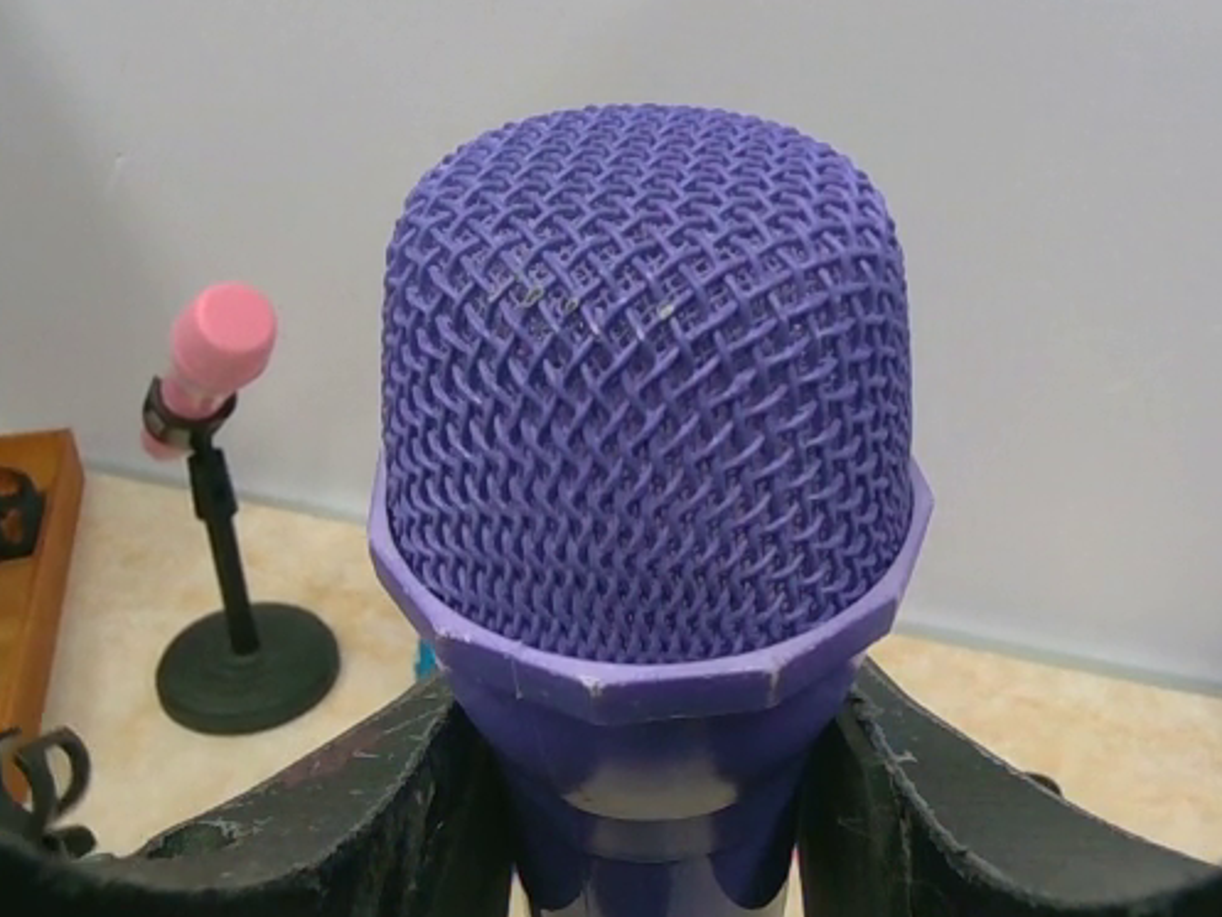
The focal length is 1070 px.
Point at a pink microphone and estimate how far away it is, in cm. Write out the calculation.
Pixel: (224, 335)
Edge pixels: (169, 339), (230, 396)
Size in pixels = sqrt((230 - 169)**2 + (396 - 339)**2) = 83 px
Physical size ~ 3.8 cm
Depth = focal length * physical size / size in pixels = 1070 * 3.8 / 83 = 49.0 cm
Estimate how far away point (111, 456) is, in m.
0.903
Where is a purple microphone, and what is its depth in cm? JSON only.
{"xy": [650, 495], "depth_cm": 7.7}
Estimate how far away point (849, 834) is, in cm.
9.3
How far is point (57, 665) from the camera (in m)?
0.686
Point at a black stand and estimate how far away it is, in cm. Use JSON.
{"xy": [244, 674], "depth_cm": 66.9}
